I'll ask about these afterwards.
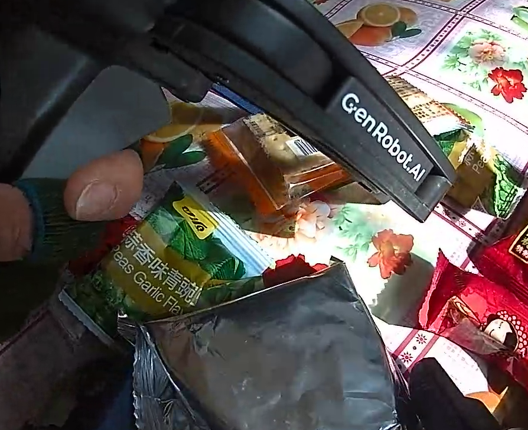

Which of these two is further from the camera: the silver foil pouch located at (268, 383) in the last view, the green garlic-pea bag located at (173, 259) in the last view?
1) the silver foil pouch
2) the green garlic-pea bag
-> 2
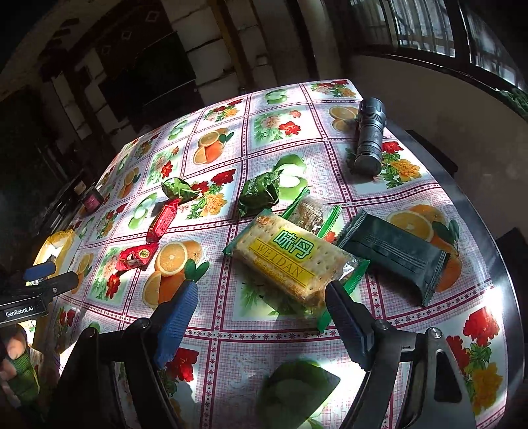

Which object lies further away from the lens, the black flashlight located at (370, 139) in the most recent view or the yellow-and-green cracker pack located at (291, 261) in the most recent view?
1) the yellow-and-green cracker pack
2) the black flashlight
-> 2
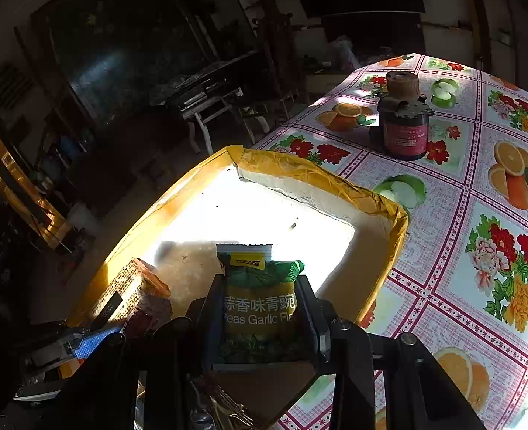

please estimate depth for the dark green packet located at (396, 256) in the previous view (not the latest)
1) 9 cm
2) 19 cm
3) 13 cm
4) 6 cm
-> 3
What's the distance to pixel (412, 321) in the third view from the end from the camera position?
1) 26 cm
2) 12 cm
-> 2
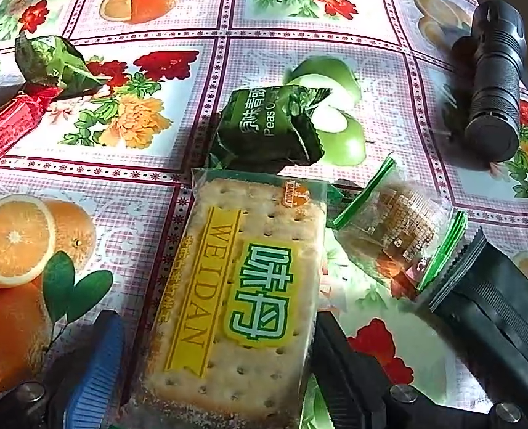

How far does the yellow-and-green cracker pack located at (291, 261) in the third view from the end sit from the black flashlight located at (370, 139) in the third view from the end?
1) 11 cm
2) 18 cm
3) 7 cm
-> 2
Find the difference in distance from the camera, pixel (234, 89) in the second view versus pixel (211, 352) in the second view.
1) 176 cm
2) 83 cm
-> 1
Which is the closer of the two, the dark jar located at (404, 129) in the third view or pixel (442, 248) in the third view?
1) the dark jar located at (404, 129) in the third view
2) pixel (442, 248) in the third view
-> 2
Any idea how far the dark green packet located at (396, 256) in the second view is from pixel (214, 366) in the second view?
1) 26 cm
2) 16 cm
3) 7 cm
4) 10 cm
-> 2
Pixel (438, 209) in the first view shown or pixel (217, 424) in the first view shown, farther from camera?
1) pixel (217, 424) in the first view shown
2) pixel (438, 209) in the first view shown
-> 2
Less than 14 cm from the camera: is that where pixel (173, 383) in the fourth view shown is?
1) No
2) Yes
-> 2
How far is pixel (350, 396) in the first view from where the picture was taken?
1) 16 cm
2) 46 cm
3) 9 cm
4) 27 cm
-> 3
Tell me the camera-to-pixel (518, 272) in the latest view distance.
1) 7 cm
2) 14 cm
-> 2
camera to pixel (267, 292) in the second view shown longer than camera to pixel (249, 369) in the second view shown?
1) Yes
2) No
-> 1
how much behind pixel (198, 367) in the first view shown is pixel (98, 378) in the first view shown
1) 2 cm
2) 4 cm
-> 1
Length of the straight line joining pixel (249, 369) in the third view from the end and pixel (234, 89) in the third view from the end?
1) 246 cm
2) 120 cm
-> 1
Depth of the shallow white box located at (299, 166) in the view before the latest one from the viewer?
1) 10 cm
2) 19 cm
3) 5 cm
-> 2
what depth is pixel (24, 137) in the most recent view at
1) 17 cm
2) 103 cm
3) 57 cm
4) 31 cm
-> 1
